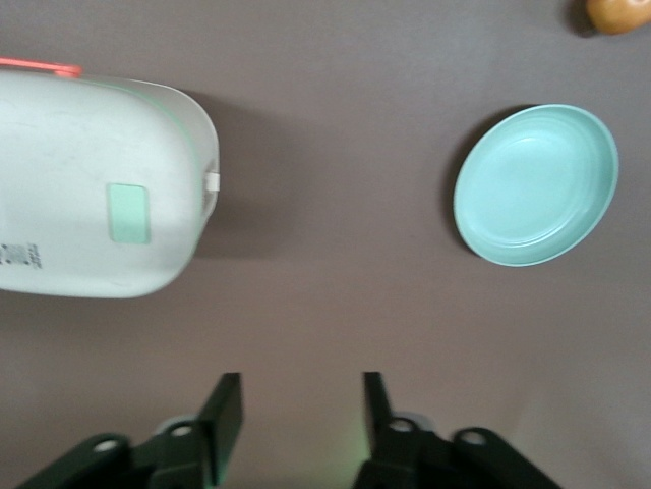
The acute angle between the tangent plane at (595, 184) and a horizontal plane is 24 deg.
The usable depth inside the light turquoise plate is 1.4 centimetres.
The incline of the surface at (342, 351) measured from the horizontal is 0 deg.
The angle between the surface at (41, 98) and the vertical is 59 deg.
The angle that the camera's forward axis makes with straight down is 23 deg.
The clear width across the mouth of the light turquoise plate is 18.7 centimetres.
